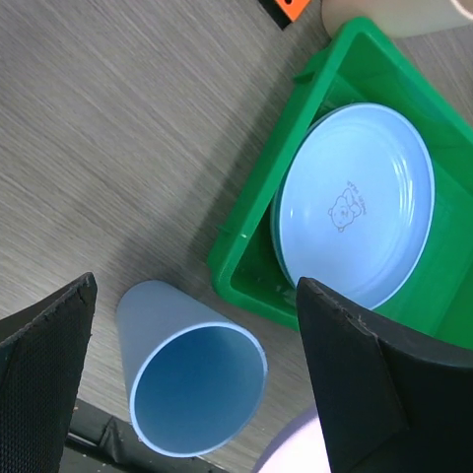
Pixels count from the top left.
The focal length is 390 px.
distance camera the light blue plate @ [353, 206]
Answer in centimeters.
roughly 39.4 cm
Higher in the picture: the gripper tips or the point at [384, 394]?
the gripper tips
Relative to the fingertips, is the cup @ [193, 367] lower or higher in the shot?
lower
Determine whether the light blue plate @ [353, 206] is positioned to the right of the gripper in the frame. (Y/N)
Y
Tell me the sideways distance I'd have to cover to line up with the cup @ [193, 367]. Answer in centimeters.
left: 0.8 cm
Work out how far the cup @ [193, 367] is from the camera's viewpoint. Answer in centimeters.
roughly 29.5 cm
